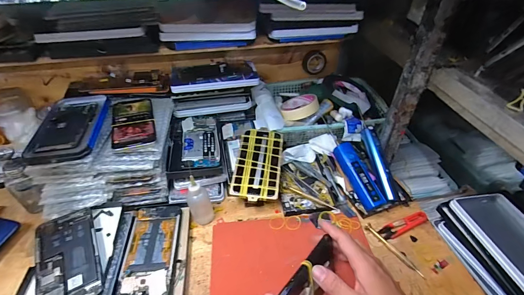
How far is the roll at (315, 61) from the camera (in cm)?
69.3
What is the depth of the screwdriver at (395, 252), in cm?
45.6
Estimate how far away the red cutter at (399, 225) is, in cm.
49.1
